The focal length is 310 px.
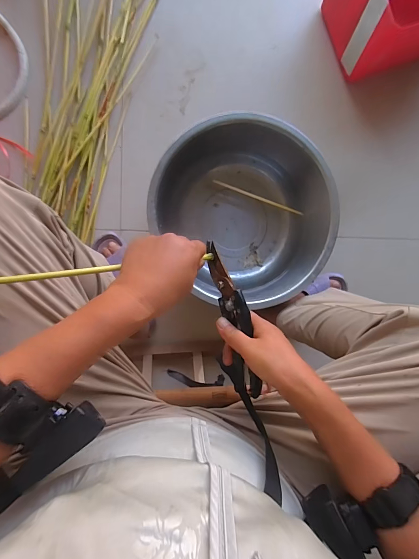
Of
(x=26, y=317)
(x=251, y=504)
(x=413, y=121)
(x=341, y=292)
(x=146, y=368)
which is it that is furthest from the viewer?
(x=413, y=121)

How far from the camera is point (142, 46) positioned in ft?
2.347

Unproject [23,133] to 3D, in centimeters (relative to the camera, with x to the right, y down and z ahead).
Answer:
(-42.3, -33.1, 69.5)

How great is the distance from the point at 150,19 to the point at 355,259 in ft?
2.827

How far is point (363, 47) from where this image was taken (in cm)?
68.7

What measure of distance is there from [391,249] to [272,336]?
0.738 m

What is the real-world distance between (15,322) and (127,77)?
65.6 cm

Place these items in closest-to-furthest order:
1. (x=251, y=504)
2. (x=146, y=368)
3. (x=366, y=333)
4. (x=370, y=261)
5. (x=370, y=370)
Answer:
(x=251, y=504) < (x=370, y=370) < (x=366, y=333) < (x=146, y=368) < (x=370, y=261)

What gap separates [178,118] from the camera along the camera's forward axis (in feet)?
2.419

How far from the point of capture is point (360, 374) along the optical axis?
1.230 ft

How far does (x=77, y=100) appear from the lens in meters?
0.697

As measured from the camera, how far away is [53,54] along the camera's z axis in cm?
69.8

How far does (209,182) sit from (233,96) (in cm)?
22.8

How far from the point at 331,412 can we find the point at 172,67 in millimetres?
788

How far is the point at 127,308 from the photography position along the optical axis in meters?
0.272

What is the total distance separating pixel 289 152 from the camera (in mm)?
705

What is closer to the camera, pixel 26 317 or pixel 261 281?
pixel 26 317

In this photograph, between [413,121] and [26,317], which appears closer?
[26,317]

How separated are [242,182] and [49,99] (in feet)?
1.561

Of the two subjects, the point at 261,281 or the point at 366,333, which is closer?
the point at 366,333

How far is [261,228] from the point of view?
29.50 inches

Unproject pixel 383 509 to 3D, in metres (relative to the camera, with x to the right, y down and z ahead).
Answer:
(0.152, 0.201, 0.269)

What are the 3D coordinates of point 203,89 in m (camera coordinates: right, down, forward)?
(-0.014, -0.457, 0.735)
